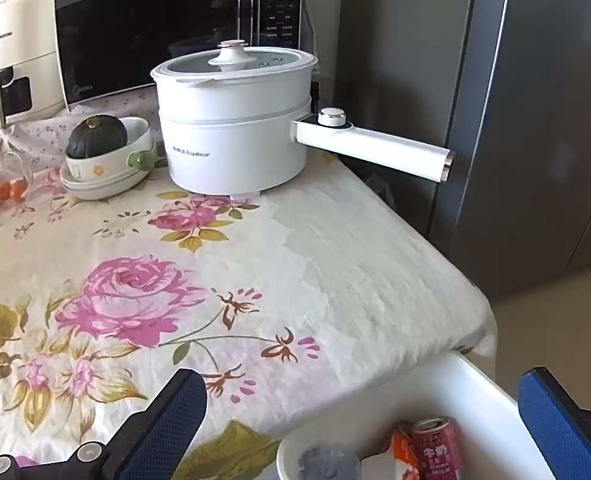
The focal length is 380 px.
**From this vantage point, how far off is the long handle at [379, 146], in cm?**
43.1

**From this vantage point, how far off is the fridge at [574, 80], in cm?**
41.8

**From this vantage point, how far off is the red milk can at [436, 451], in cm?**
35.7

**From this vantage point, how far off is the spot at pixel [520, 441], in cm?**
29.0

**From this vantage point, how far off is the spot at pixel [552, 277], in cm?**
73.0

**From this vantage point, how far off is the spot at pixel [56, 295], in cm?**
37.9

